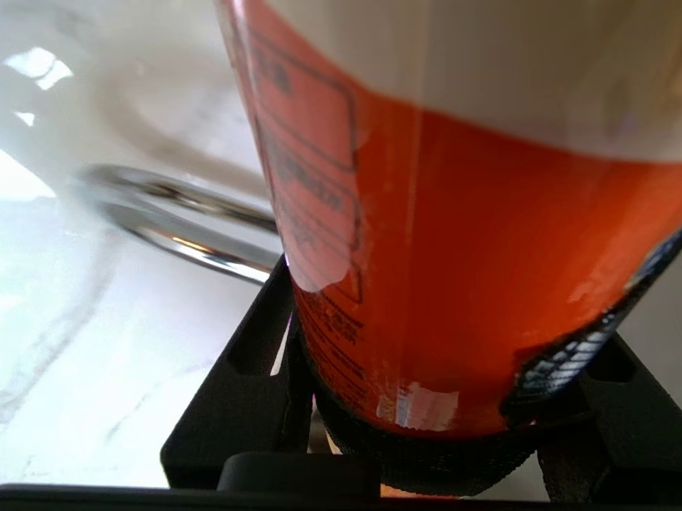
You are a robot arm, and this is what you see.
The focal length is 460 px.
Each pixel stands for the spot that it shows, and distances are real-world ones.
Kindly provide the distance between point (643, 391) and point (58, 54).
about 0.433 meters
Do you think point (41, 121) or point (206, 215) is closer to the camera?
point (206, 215)
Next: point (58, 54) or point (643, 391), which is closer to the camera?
point (643, 391)
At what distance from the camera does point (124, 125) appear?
about 0.410 meters
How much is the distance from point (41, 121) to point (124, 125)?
about 0.059 meters
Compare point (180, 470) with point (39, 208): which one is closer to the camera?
point (180, 470)
